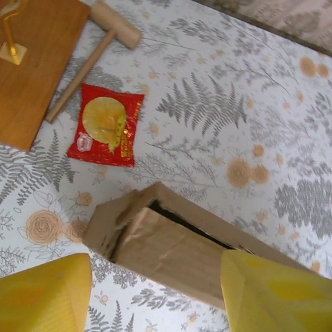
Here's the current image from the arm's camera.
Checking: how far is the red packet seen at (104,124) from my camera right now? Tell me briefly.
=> About 13.5 inches from the camera.
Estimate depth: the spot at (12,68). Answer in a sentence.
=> The spot at (12,68) sits about 12.1 inches away.
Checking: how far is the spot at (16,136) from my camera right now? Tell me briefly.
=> 11.8 inches.
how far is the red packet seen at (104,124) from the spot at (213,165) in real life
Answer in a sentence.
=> It's about 6.9 inches.
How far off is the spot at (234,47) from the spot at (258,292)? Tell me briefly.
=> Around 18.4 inches.
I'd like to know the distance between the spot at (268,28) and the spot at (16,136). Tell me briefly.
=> ~18.4 inches
